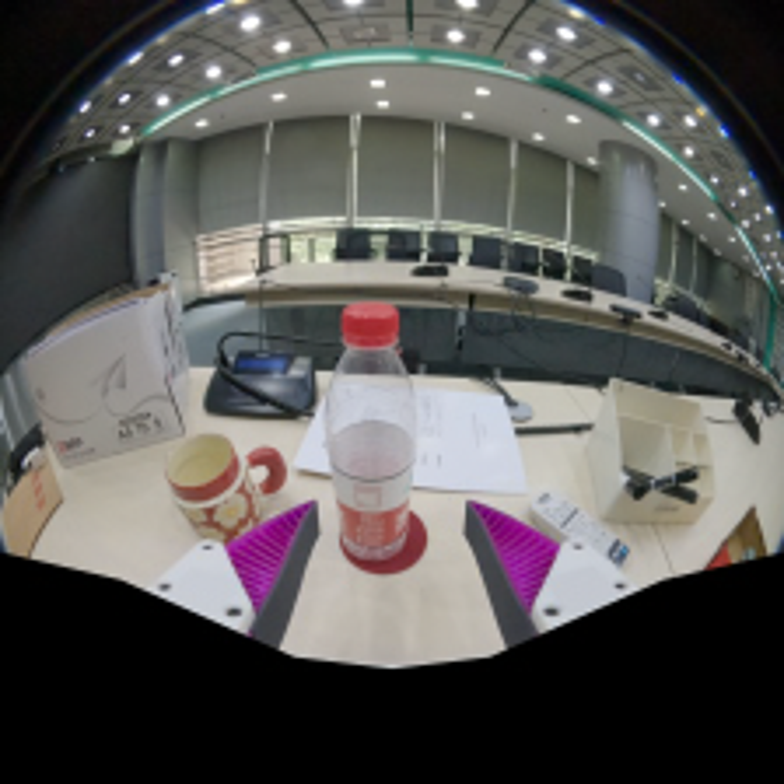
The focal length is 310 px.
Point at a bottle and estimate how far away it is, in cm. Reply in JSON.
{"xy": [372, 407], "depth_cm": 16.9}
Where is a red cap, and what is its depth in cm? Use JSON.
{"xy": [365, 323], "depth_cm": 15.6}
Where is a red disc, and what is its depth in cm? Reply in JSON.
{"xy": [414, 544], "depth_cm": 27.9}
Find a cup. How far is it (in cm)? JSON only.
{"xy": [215, 488], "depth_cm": 22.3}
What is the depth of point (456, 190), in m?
3.98
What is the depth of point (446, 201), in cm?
406.1
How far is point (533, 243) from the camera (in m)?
4.43
